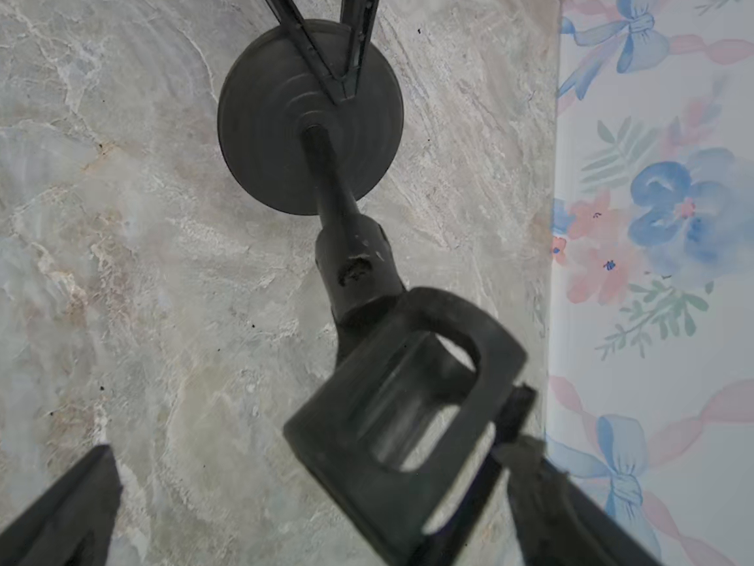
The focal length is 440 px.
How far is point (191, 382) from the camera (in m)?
0.30
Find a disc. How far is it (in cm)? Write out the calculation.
Location: (274, 100)
Edges: (218, 108), (399, 141)
Size in pixels = √((399 − 218)² + (141 − 108)²) = 184 px
Actual size ≈ 10.9 cm
Distance from the camera = focal length × actual size / size in pixels = 440 × 10.9 / 184 = 26.1 cm
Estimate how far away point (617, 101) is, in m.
0.62
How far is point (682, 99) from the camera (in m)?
0.56
